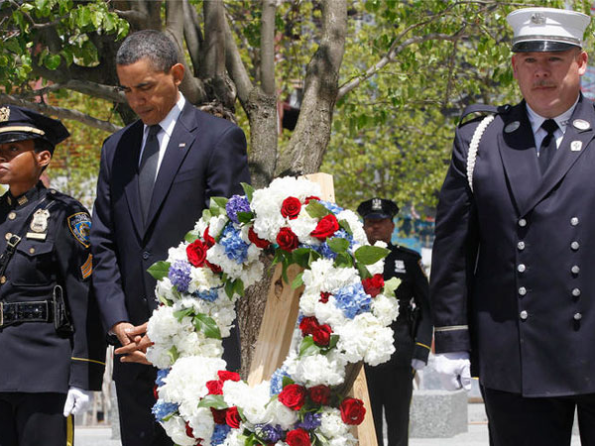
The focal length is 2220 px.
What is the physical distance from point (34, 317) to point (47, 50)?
7.16 m

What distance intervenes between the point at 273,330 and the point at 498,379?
1719 millimetres

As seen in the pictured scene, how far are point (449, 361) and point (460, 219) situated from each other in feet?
1.87

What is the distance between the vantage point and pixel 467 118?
9749 mm

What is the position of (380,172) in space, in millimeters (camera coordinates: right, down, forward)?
(2008, -1214, 53738)

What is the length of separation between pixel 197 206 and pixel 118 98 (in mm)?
8196

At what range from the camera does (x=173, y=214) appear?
9.96 m

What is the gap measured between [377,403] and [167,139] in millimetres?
8893

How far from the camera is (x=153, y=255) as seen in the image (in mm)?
9909

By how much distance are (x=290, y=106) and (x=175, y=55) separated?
57.2 meters

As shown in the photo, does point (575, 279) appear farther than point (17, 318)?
No

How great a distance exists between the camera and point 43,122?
11645 millimetres

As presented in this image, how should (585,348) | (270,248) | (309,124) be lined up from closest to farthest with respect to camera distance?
(585,348)
(270,248)
(309,124)

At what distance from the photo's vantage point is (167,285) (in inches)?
375

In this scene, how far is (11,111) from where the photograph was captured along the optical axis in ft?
38.1

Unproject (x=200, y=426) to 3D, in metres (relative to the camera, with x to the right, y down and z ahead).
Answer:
(-0.40, 0.84, 9.15)

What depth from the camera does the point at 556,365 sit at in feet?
26.8

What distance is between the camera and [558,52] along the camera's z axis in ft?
28.2

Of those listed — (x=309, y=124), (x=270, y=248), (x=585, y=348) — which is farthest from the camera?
(x=309, y=124)

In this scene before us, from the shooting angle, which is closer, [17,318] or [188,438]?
[188,438]

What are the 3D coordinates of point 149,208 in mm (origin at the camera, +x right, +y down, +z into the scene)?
(-667, -65, 9956)

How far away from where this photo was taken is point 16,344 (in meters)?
10.9

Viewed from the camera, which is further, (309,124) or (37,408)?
(309,124)
